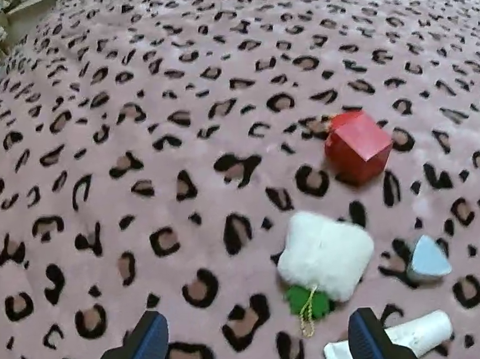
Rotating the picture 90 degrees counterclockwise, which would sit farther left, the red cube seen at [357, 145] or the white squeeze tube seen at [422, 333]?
the red cube
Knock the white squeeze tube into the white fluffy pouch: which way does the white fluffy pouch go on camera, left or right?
left
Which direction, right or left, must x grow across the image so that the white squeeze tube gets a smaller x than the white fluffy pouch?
left
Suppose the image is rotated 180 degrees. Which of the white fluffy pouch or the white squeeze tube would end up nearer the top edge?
the white squeeze tube
